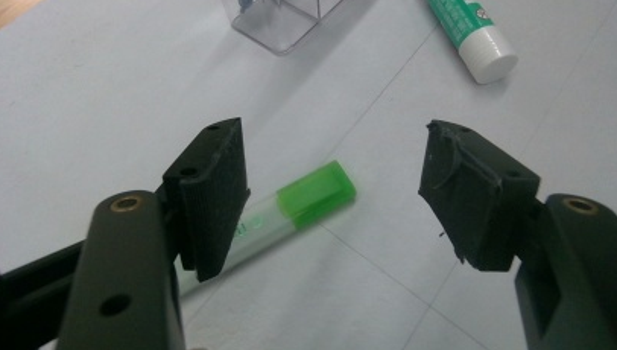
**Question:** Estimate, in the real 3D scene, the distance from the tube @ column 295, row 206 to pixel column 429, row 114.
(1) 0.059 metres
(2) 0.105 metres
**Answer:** 2

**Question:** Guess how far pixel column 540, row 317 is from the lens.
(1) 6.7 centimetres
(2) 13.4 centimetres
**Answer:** 1

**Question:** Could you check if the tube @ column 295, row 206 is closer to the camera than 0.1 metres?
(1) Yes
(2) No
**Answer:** 2

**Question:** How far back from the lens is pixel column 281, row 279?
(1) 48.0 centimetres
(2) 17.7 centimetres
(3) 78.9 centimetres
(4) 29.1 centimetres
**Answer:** 2

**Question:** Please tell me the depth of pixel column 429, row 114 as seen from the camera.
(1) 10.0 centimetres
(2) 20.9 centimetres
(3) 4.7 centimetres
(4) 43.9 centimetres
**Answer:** 2

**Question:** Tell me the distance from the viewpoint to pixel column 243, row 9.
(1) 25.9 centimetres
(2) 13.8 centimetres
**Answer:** 1

